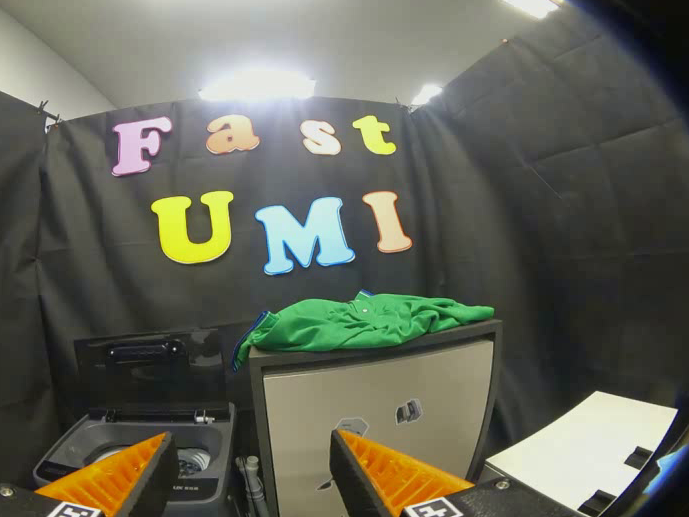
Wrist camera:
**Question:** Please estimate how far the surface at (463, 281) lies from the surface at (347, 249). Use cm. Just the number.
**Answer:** 49

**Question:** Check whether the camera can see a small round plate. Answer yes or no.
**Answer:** no

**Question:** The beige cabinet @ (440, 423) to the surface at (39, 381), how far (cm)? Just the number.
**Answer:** 117

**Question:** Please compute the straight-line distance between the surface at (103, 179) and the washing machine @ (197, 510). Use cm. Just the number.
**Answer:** 126

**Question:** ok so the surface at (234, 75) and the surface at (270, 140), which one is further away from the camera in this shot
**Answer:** surface at (234, 75)

